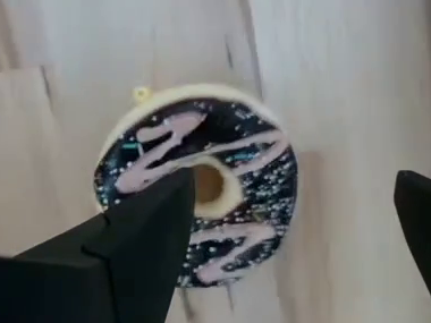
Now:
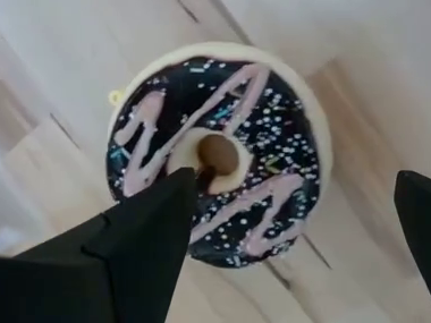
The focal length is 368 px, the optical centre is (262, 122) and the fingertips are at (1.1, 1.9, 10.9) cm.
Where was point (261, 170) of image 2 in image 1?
[247, 214]
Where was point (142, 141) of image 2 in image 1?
[162, 146]
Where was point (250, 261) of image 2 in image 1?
[195, 285]
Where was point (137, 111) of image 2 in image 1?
[172, 120]
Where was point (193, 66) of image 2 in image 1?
[237, 110]
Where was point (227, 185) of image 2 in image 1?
[207, 212]
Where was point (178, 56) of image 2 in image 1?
[224, 94]
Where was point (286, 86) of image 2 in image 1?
[294, 159]
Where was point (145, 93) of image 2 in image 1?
[187, 110]
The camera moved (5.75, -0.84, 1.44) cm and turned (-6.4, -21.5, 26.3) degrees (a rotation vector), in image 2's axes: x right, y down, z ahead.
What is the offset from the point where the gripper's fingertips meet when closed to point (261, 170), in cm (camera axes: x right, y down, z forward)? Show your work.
Match in image 1: (247, 214)
Lens distortion: small
Without the rotation = (247, 214) rotated by (6.4, 21.5, -26.3) degrees = (420, 142)
Shift in x = 420 − 261 = 159 px
Pixels from centre = 420 − 262 = 158 px
Depth = (focal length × move right − pixels from centre × move ahead) ÷ shift = (368 × 5.75 − 158 × 1.44) ÷ 159 = (2116 − 227.52) ÷ 159 = 1888.48 ÷ 159 = 11.9 cm
Right of the camera = (x − centre x) × depth ÷ focal length = (261 − 262) × 11.9 ÷ 368 = 0.0 cm
Down from the camera = (y − centre y) × depth ÷ focal length = (170 − 122) × 11.9 ÷ 368 = 1.6 cm
Offset = (right, down, depth) − fingertips = (0.0, 1.6, 11.9) − (1.1, 1.9, 10.9) = (-1.1, -0.3, 1.0) cm
If I closed now, would that point be between the fingertips? maybe
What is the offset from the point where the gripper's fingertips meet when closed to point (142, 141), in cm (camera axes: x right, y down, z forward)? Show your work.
Match in image 1: (162, 146)
Lens distortion: small
Without the rotation = (162, 146) rotated by (6.4, 21.5, -26.3) degrees = (309, 115)
Shift in x = 309 − 142 = 167 px
Pixels from centre = 309 − 262 = 47 px
Depth = (focal length × move right − pixels from centre × move ahead) ÷ shift = (368 × 5.75 − 47 × 1.44) ÷ 167 = (2116 − 67.68) ÷ 167 = 2048.32 ÷ 167 = 12.3 cm
Right of the camera = (x − centre x) × depth ÷ focal length = (142 − 262) × 12.3 ÷ 368 = -4.0 cm
Down from the camera = (y − centre y) × depth ÷ focal length = (141 − 122) × 12.3 ÷ 368 = 0.6 cm
Offset = (right, down, depth) − fingertips = (-4.0, 0.6, 12.3) − (1.1, 1.9, 10.9) = (-5.1, -1.3, 1.4) cm
If I closed now, would that point be between the fingertips? no
